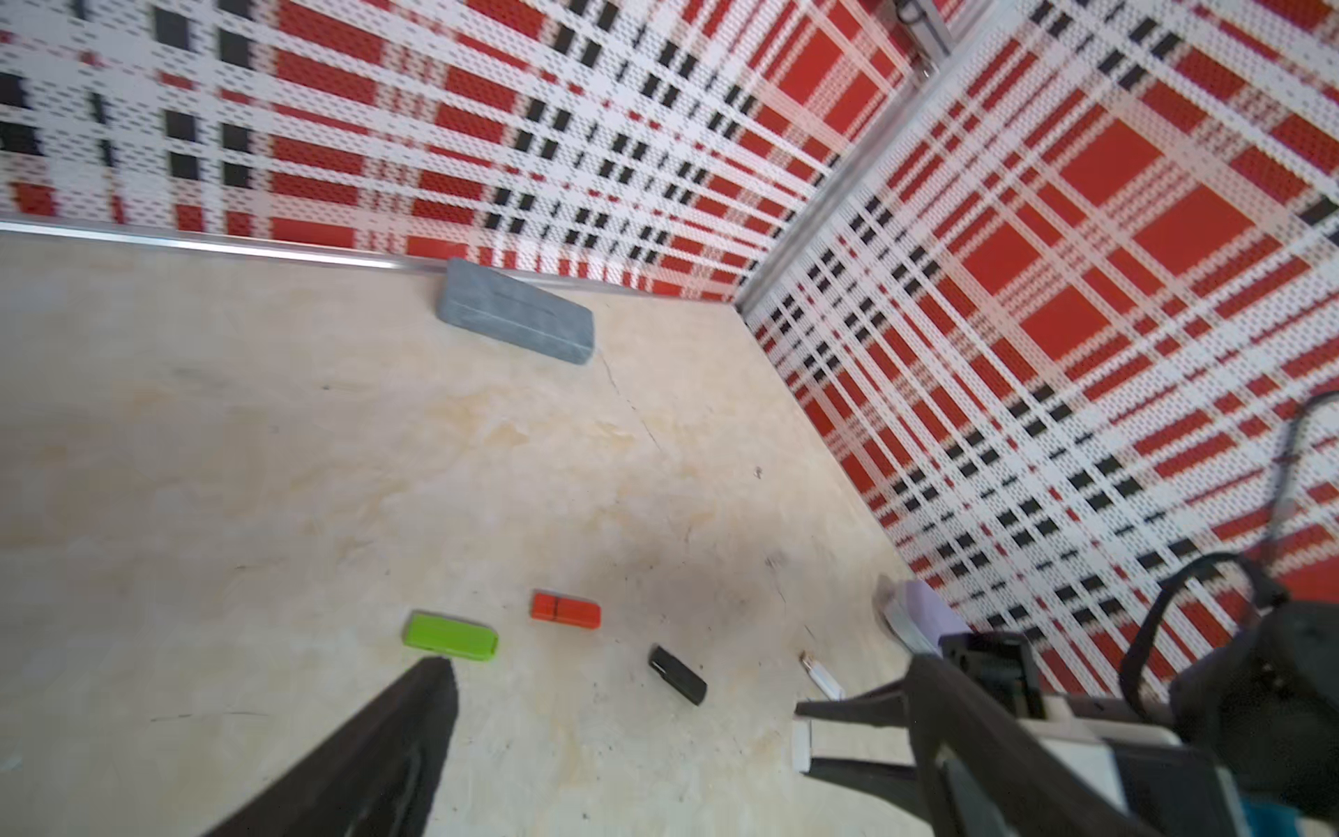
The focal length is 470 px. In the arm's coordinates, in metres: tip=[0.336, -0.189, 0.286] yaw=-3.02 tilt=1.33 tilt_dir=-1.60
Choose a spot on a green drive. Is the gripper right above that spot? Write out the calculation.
Green drive: at (450, 636)
Spot straight below the gripper: below the picture
Error right in the picture ≈ -0.015 m
Error up in the picture ≈ 0.100 m
Picture right, in the arm's axes = (cos(yaw), sin(yaw)) = (cos(-3.02), sin(-3.02)) = (-0.993, -0.121)
Picture up, in the arm's axes = (-sin(yaw), cos(yaw)) = (0.121, -0.993)
Move = error right · picture right + error up · picture up = -0.015 · (-0.993, -0.121) + 0.100 · (0.121, -0.993) = (0.027, -0.097) m
Goal = tip + move = (0.336, -0.189) + (0.027, -0.097) = (0.363, -0.286) m
Distance to move = √(0.027² + (-0.097)²) = 0.101 m
Lined up (within 0.02 m)? 0.101 ≥ 0.02, so no
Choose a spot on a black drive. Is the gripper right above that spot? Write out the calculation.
Black drive: at (678, 675)
Spot straight below the gripper: below the picture
Error right in the picture ≈ 0.167 m
Error up in the picture ≈ 0.111 m
Picture right, in the arm's axes = (cos(yaw), sin(yaw)) = (cos(-3.02), sin(-3.02)) = (-0.993, -0.121)
Picture up, in the arm's axes = (-sin(yaw), cos(yaw)) = (0.121, -0.993)
Move = error right · picture right + error up · picture up = 0.167 · (-0.993, -0.121) + 0.111 · (0.121, -0.993) = (-0.152, -0.130) m
Goal = tip + move = (0.336, -0.189) + (-0.152, -0.130) = (0.184, -0.319) m
Distance to move = √((-0.152)² + (-0.130)²) = 0.200 m
Lined up (within 0.02 m)? 0.200 ≥ 0.02, so no
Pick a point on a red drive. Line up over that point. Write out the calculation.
Red drive: at (565, 610)
Spot straight below the gripper: below the picture
Error right in the picture ≈ 0.062 m
Error up in the picture ≈ 0.135 m
Picture right, in the arm's axes = (cos(yaw), sin(yaw)) = (cos(-3.02), sin(-3.02)) = (-0.993, -0.121)
Picture up, in the arm's axes = (-sin(yaw), cos(yaw)) = (0.121, -0.993)
Move = error right · picture right + error up · picture up = 0.062 · (-0.993, -0.121) + 0.135 · (0.121, -0.993) = (-0.045, -0.142) m
Goal = tip + move = (0.336, -0.189) + (-0.045, -0.142) = (0.291, -0.331) m
Distance to move = √((-0.045)² + (-0.142)²) = 0.149 m
Already lined up (within 0.02 m)? 0.149 ≥ 0.02, so no
